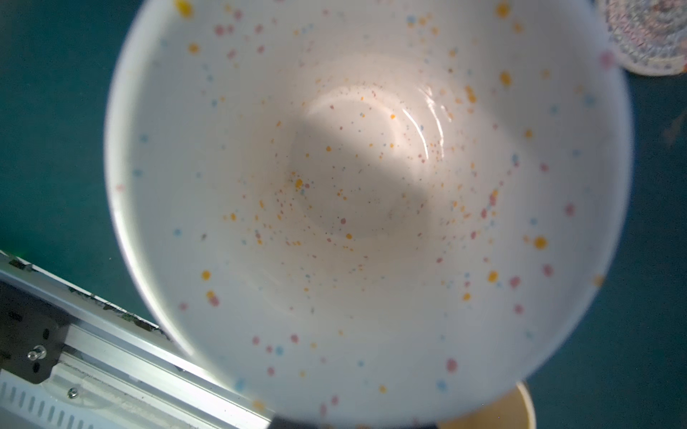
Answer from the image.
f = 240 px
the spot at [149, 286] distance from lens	4.3 centimetres
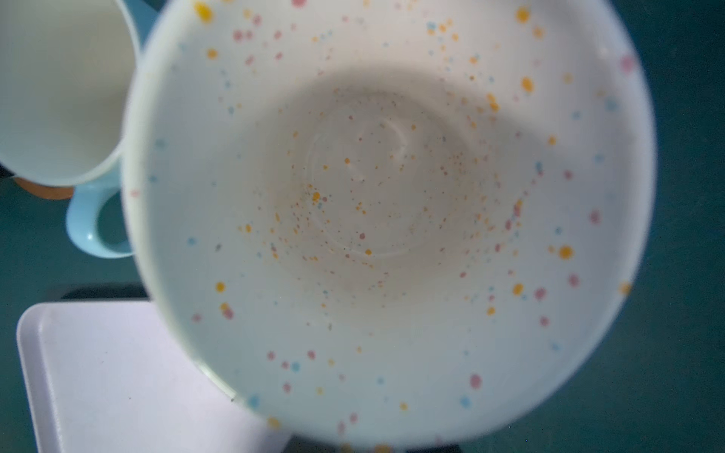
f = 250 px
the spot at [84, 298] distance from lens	23.1 centimetres
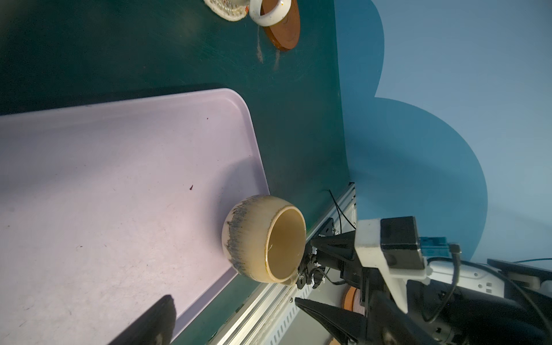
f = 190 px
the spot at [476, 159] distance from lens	47.3 centimetres
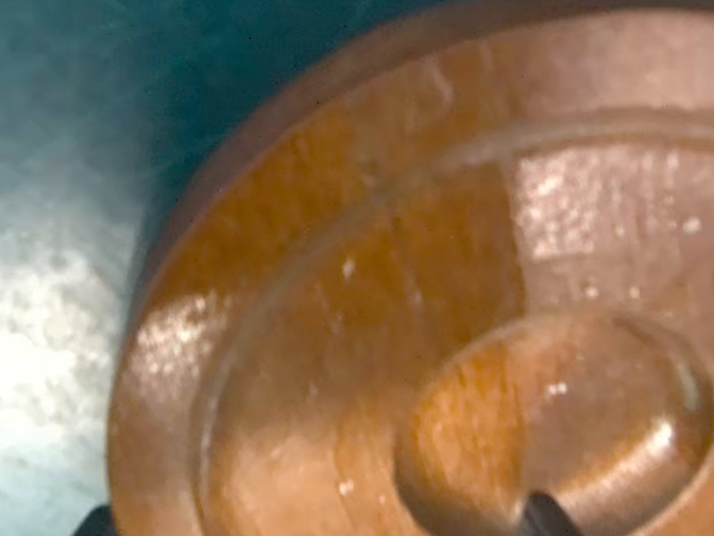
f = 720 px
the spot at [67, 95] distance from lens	7.3 centimetres
